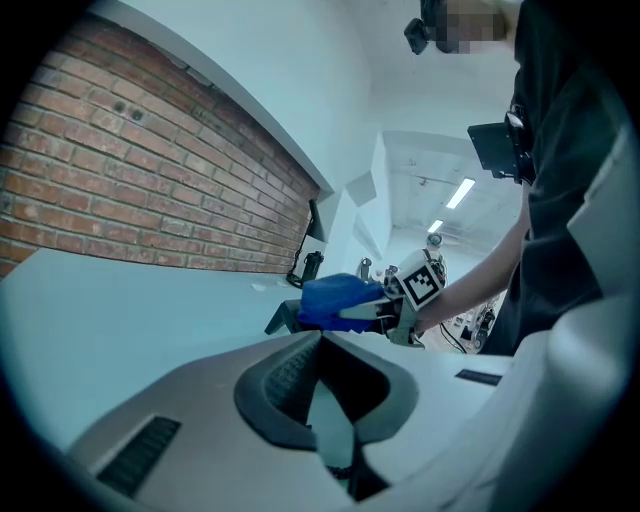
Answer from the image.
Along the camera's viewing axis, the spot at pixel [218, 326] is 27 cm out.
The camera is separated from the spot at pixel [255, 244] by 75 cm.
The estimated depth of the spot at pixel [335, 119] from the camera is 77 cm.
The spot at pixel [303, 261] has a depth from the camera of 86 cm.
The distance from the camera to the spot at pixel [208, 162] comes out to 44 cm.
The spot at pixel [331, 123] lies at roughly 75 cm from the camera.
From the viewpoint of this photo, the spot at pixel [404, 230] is 489 cm away.
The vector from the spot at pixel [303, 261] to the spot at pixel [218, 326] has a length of 61 cm.
